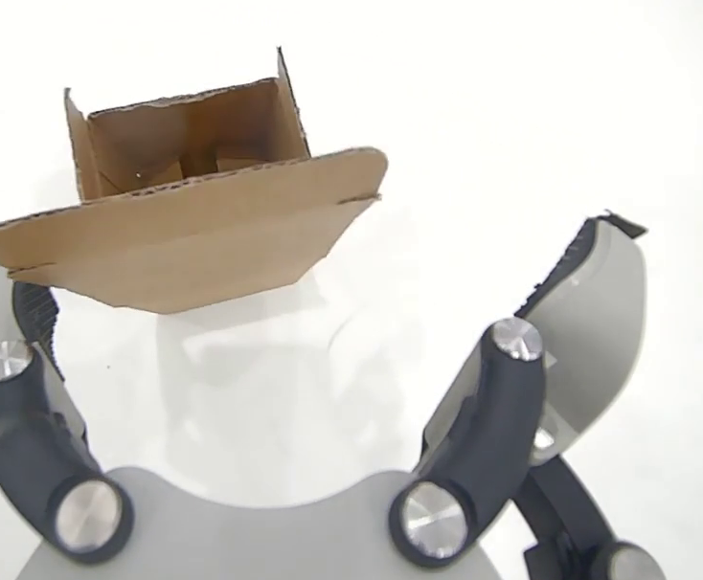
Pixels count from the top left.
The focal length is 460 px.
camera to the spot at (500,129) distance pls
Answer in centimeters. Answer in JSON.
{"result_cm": 28.9}

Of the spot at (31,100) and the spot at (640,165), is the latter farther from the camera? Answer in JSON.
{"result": true}

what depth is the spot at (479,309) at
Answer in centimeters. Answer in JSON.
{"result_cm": 27.7}

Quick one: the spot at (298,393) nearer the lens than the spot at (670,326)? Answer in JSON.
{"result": true}

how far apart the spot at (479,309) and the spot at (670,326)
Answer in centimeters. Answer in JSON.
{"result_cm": 11.8}

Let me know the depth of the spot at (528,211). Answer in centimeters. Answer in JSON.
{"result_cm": 28.7}

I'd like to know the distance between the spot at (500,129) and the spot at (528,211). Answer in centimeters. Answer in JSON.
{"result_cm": 5.4}

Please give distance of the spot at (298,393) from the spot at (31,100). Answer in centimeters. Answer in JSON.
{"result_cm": 23.5}

